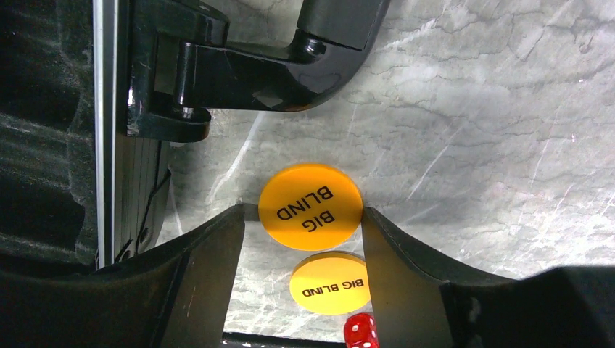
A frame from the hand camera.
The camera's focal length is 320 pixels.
Query: Estimate how far from the lens point 85,286 is. [inches] Reply in plain English.
Result: 1.8 inches from the camera.
Query: Give me the depth of point 482,241. [inches] Reply in plain English.
Result: The camera is 6.3 inches from point 482,241.
Query: What's the depth to point 307,247, in inches? Reply in plain English.
Result: Depth: 6.3 inches.
Query: Given 7 inches, is point 87,202 nearer the camera than that? (Y/N)
Result: Y
Query: how far away is point 491,248 from the camera in this shot
[inches] Reply in plain English.
Result: About 6.4 inches.
